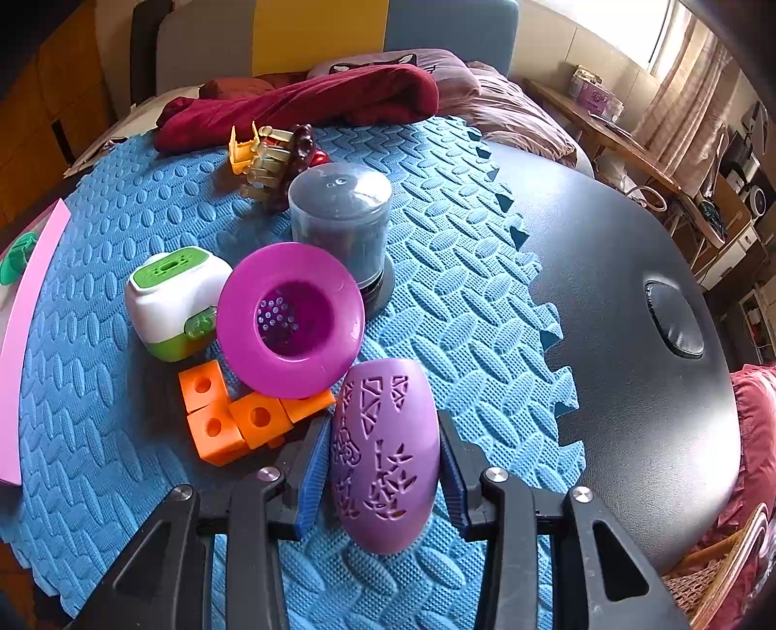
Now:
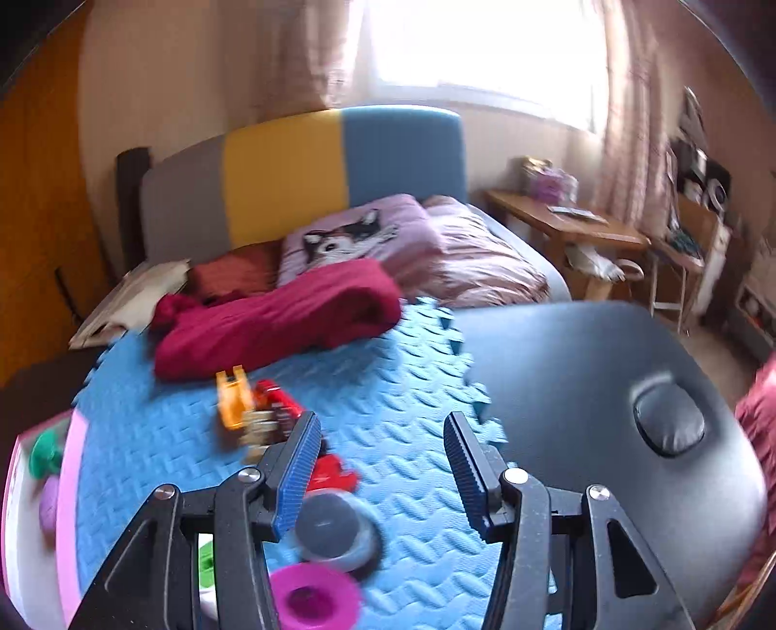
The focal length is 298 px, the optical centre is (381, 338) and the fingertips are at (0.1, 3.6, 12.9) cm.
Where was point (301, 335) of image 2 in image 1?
[327, 103]
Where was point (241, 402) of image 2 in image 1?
[252, 152]
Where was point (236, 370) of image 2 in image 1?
[252, 125]
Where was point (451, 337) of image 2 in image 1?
[480, 147]
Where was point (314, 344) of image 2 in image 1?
[337, 116]
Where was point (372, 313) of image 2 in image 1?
[405, 96]
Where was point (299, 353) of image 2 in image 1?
[320, 125]
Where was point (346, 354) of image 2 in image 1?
[370, 132]
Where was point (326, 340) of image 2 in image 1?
[351, 114]
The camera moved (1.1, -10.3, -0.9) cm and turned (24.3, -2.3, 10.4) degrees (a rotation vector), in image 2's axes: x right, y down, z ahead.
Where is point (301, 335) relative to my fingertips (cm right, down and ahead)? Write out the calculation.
Match in image 1: (327, 103)
Lens distortion: too large to triangulate
Depth ≈ 30.5 cm
Right of the camera ≈ -8.4 cm
Down from the camera ≈ -0.3 cm
Offset = (right, down, depth) - fingertips = (-8.4, -0.3, 30.5) - (0.1, 3.6, 12.9) = (-8.5, -3.9, 17.6) cm
Between the fingers? no
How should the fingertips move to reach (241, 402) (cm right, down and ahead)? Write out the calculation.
Match in image 1: (252, 152)
Lens distortion: too large to triangulate
Depth ≈ 24.7 cm
Right of the camera ≈ -12.8 cm
Down from the camera ≈ 5.9 cm
Offset = (right, down, depth) - fingertips = (-12.8, 5.9, 24.7) - (0.1, 3.6, 12.9) = (-12.9, 2.3, 11.8) cm
Between the fingers? no
